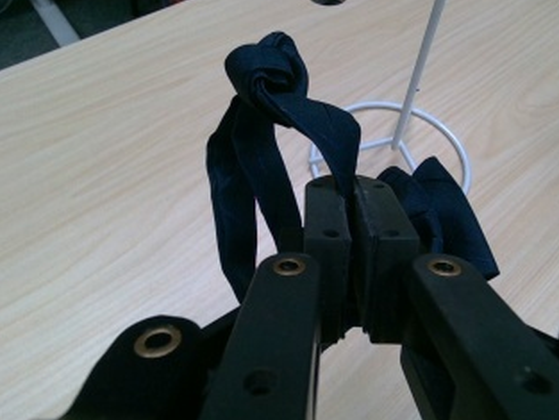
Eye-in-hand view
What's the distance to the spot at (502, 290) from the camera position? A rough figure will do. 11 inches
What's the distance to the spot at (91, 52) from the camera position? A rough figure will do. 16 inches
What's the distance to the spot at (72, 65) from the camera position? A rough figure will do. 16 inches
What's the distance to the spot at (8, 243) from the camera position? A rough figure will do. 12 inches
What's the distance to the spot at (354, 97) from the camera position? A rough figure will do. 15 inches
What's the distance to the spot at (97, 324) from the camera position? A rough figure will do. 10 inches
